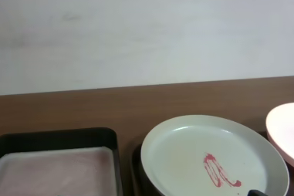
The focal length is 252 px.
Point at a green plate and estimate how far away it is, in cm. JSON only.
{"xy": [214, 167], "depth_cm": 34.3}
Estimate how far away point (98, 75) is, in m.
0.61
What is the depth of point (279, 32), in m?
0.60
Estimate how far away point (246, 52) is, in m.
0.62
